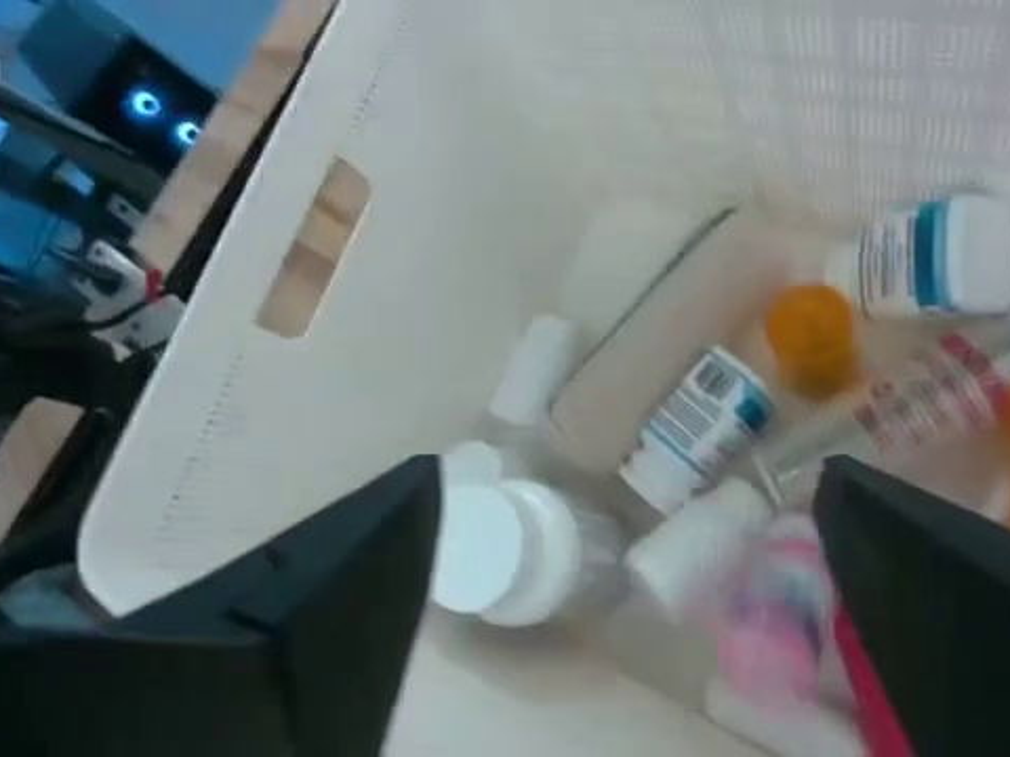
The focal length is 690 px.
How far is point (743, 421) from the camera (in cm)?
33.5
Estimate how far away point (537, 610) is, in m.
0.28
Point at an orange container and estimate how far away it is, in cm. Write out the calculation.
Position in the image: (811, 335)
Endpoints: (802, 284), (822, 403)
Apparent size = √((822 - 802)² + (403 - 284)²) = 121 px
Real size ≈ 5.8 cm
Depth = focal length · real size / apparent size = 690 · 5.8 / 121 = 33.1 cm
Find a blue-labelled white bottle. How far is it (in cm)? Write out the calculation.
Position in the image: (699, 421)
Endpoints: (642, 495), (750, 371)
Apparent size = √((750 - 642)² + (495 - 371)²) = 164 px
Real size ≈ 8.1 cm
Depth = focal length · real size / apparent size = 690 · 8.1 / 164 = 34.1 cm
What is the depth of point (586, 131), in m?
0.37
